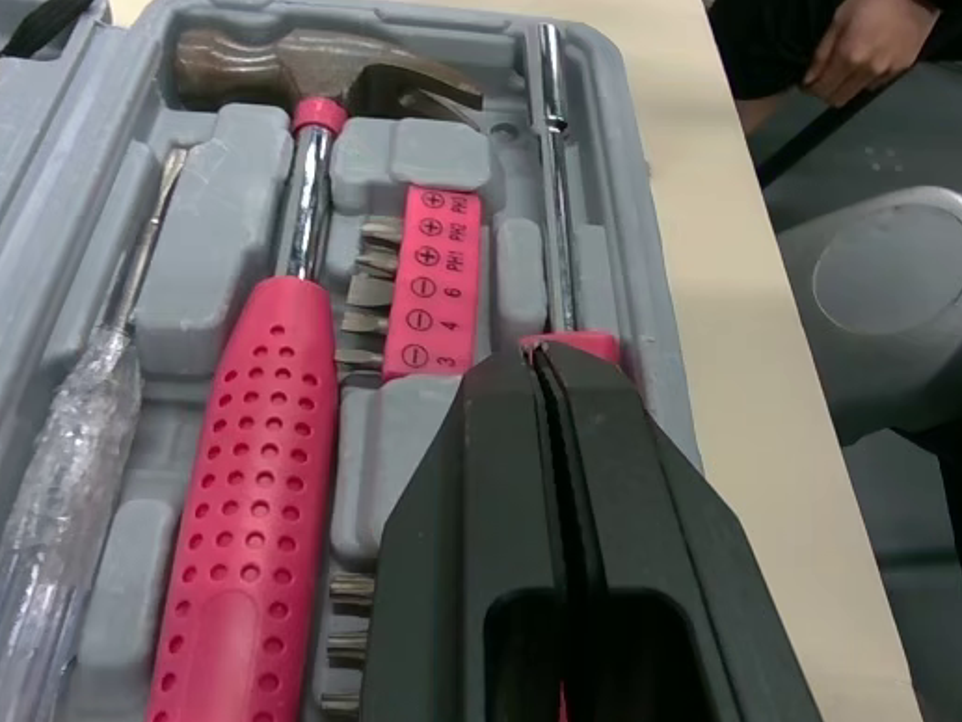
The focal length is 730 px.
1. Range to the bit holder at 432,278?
13 cm
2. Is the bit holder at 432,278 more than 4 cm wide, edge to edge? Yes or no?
No
